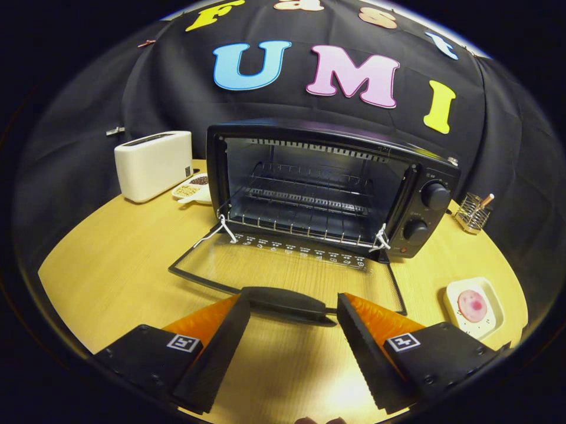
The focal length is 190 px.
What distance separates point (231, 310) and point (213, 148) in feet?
0.71

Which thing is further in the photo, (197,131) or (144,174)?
(197,131)

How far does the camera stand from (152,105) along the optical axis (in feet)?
1.96

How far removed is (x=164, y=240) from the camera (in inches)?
11.60

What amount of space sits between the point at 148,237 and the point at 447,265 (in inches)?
22.78

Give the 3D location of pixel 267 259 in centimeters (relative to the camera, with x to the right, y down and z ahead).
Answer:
(-2.3, 8.0, 27.4)

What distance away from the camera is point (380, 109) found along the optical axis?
58.7cm

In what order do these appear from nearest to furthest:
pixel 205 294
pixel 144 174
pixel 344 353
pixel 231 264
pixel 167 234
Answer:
pixel 344 353, pixel 205 294, pixel 231 264, pixel 167 234, pixel 144 174

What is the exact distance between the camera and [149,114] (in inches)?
24.31

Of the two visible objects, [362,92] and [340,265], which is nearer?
[340,265]

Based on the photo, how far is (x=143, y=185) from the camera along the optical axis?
1.214 ft

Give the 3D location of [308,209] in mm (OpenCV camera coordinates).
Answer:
(45, -6, 346)

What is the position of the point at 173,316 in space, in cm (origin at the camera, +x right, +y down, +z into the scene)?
(-13.9, 14.5, 17.5)

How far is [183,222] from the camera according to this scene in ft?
1.13

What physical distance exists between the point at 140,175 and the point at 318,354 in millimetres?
500

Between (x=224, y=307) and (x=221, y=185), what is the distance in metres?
0.20

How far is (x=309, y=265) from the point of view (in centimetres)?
26.9

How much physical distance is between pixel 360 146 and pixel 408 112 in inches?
27.19

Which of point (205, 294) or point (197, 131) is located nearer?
point (205, 294)

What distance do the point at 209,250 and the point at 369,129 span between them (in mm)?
734

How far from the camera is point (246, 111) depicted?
25.82 inches

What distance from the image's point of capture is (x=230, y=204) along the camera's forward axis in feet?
0.97

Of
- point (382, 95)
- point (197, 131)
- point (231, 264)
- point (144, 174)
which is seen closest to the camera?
point (231, 264)
